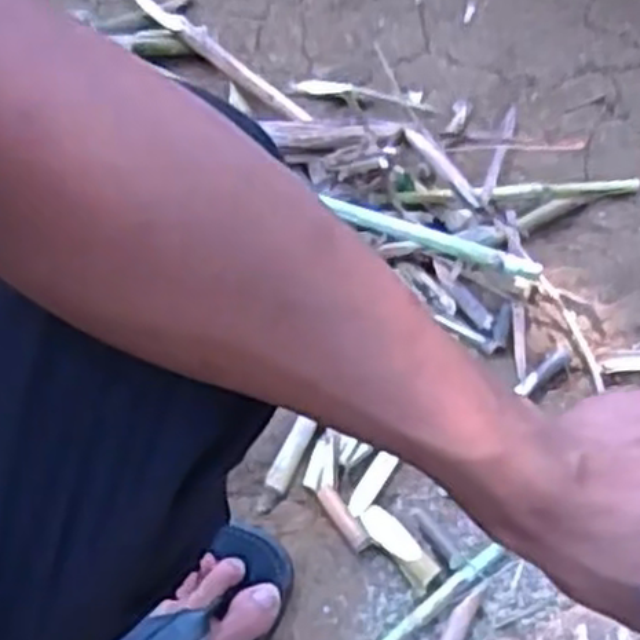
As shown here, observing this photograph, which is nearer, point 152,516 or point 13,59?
point 13,59

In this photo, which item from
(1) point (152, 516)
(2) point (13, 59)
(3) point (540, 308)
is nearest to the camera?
(2) point (13, 59)

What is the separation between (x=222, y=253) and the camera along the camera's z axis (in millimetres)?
297

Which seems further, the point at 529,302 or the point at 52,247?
the point at 529,302

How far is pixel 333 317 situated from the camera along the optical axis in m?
0.317

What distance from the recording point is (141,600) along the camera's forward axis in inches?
18.06

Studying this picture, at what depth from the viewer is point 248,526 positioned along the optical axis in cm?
70.9

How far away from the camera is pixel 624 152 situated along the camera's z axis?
85.0cm

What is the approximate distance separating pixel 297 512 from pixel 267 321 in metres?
0.432

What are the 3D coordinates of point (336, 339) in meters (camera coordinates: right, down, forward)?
(0.005, 0.006, 0.318)

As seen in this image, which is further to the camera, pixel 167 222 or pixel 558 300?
pixel 558 300

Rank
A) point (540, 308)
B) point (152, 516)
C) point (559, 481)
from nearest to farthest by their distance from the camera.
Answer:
point (559, 481), point (152, 516), point (540, 308)

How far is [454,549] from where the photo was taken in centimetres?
69.7

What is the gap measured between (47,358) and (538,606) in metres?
0.436

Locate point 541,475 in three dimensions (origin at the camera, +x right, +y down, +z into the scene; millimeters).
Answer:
(81, 57, 355)

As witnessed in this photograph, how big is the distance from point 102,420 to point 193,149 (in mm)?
123

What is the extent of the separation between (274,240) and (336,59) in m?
0.650

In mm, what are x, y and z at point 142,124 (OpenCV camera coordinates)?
(-50, -55, 296)

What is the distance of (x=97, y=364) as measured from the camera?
374 mm

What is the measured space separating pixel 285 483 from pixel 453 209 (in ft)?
0.891

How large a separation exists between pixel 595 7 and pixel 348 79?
24.0 centimetres

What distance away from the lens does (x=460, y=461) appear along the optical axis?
13.19 inches

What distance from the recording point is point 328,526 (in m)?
0.712
